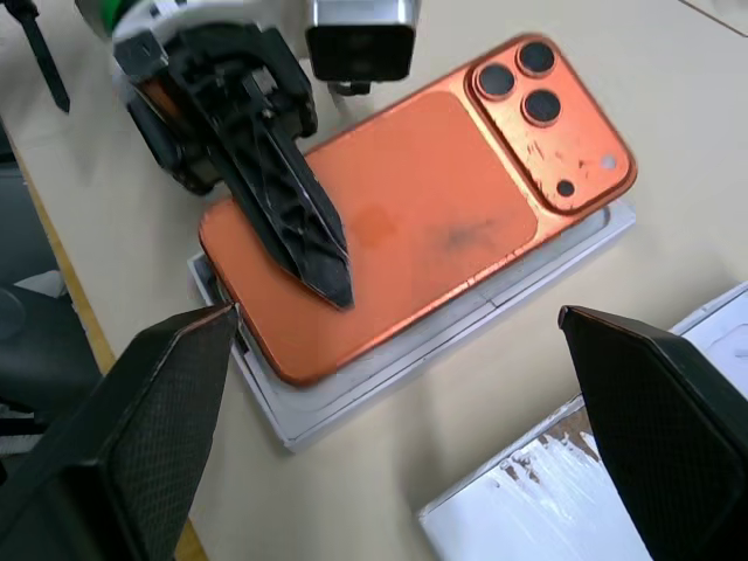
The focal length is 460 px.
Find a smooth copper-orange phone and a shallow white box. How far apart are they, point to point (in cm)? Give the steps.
Smooth copper-orange phone: at (497, 157), depth ≈ 18.2 cm
Shallow white box: at (299, 414), depth ≈ 18.5 cm
Difference across the image ≈ 12.9 cm
Depth difference = 18.5 - 18.2 = 0.3 cm
Distance = √(difference across the image² + depth difference²) = √(12.9² + 0.3²) = 12.9 cm
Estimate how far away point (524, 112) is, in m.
0.18
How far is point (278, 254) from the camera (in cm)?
15.9
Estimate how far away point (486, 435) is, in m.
0.18
